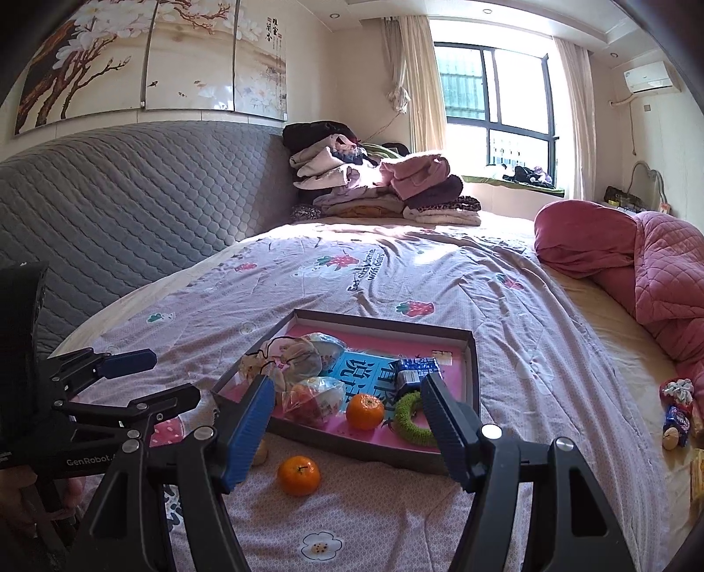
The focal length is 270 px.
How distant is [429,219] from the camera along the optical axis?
1.163 m

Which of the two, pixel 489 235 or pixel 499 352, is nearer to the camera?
pixel 499 352

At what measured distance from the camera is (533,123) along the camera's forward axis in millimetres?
2184

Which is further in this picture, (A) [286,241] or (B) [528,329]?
(A) [286,241]

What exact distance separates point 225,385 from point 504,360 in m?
0.395

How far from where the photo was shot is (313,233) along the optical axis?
97.3 cm

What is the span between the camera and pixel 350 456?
9.43 inches

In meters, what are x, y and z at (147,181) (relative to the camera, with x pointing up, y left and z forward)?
(0.413, 0.659, 0.626)

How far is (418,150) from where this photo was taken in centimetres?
226.3

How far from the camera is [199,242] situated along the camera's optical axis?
877mm

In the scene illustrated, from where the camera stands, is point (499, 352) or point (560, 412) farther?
point (499, 352)

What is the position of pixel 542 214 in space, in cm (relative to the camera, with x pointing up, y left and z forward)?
(31.4, -64.9, 69.6)

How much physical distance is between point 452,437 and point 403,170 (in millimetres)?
1304

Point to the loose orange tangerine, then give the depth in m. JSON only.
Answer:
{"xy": [298, 474], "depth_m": 0.199}

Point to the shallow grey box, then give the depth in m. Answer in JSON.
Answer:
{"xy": [470, 352], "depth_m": 0.357}

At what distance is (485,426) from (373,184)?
1437 millimetres

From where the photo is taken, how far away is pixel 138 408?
11.2cm

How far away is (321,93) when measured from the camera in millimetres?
1979

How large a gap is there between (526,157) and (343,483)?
378.0 cm
